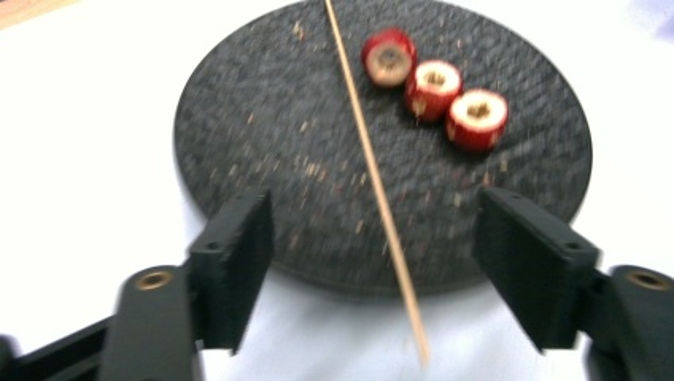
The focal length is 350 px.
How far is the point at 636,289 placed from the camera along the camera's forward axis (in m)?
0.062

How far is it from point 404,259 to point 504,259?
2.19 inches

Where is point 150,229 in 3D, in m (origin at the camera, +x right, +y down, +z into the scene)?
(-0.090, 0.019, 0.166)

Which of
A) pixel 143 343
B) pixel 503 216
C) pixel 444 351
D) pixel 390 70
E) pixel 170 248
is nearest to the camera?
pixel 143 343

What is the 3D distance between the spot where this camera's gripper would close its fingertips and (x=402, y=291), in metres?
0.036

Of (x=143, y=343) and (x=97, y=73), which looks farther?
(x=97, y=73)

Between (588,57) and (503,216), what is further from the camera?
(588,57)

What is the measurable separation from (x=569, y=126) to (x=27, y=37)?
0.358 metres

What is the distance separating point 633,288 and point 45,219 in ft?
0.736

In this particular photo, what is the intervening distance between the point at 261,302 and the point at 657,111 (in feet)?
0.831

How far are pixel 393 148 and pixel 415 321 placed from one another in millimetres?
86

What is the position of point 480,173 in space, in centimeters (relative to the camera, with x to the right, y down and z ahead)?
(7.1, -0.8, 17.0)

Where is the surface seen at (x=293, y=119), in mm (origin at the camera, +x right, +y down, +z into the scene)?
(-24, -39, 189)

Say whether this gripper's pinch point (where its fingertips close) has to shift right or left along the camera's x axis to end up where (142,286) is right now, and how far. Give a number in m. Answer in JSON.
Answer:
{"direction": "left", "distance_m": 0.046}

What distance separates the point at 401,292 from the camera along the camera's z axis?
0.419 feet

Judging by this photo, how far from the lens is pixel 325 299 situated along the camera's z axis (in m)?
0.148

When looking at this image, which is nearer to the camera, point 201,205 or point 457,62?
point 201,205

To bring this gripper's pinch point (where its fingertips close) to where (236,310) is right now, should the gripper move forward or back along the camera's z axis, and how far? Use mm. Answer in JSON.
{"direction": "back", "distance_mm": 41}

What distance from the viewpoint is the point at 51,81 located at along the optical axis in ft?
0.732

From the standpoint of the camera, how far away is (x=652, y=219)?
0.169m

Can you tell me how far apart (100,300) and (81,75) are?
16.1cm

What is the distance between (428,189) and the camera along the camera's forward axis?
0.545ft

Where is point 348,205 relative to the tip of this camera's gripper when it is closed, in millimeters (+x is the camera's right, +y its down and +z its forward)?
(-4, -1, 46)

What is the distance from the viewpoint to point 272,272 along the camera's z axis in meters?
0.154

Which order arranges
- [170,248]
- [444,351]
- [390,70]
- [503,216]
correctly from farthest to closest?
[390,70] > [170,248] > [444,351] > [503,216]

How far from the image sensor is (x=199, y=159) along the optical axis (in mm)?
160

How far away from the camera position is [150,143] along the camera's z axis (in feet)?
0.639
